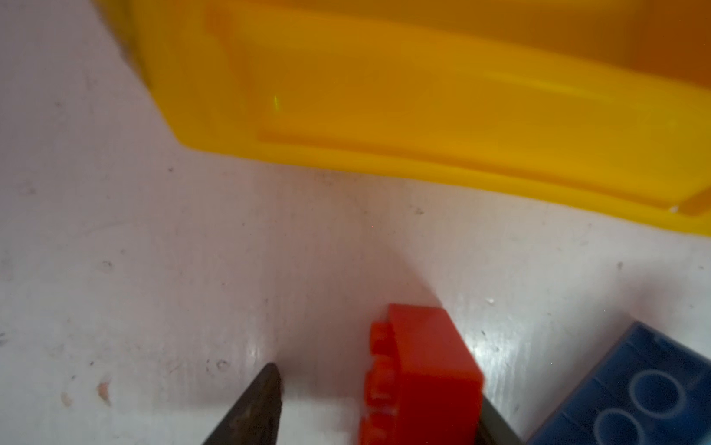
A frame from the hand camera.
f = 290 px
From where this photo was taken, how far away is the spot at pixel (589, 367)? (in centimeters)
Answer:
Roughly 10.4 centimeters.
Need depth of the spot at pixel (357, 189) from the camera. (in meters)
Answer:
0.089 meters or so.
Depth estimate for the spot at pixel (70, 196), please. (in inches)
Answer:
It's roughly 3.4 inches from the lens.
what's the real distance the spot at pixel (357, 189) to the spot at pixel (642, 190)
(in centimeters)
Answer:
approx 6.5 centimeters
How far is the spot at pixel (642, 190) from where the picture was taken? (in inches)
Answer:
Its depth is about 2.2 inches.
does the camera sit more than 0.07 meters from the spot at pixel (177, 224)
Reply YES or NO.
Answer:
YES.
